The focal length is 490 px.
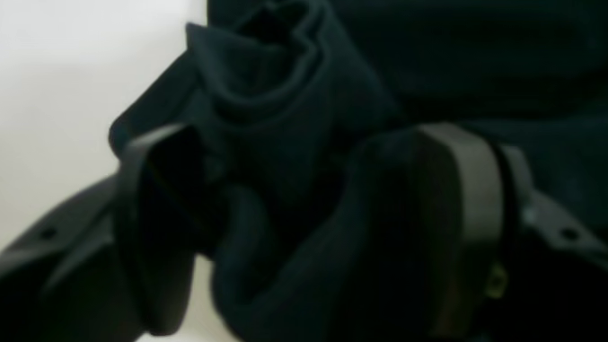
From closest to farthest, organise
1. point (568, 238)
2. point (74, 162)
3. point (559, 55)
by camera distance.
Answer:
1. point (568, 238)
2. point (559, 55)
3. point (74, 162)

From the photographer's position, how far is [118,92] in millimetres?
230

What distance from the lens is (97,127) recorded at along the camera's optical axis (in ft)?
0.766

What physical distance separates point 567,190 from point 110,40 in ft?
0.661

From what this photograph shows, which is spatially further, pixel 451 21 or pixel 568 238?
pixel 451 21

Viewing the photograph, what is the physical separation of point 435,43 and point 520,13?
0.028m

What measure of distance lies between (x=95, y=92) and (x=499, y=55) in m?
0.178

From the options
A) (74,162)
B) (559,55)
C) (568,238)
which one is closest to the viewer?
(568,238)

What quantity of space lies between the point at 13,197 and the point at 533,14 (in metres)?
0.246

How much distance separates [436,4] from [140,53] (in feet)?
0.441

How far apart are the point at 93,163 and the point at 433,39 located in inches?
6.46

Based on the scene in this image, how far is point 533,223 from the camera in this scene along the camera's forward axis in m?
0.081

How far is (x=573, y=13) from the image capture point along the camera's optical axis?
0.155m

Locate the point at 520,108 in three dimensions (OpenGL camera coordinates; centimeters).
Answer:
(7.2, 2.1, -16.1)

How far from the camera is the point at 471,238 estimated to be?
0.083 metres

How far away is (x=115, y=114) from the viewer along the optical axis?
23.0 centimetres

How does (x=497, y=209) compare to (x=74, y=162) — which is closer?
(x=497, y=209)

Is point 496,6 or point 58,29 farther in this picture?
point 58,29

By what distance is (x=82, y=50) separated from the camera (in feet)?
0.775

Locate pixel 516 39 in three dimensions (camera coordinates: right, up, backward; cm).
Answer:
(7.0, 4.3, -15.9)

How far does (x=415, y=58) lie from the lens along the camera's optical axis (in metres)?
0.166

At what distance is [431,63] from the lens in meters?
0.165

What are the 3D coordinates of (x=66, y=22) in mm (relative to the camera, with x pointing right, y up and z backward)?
(-113, 71, -239)
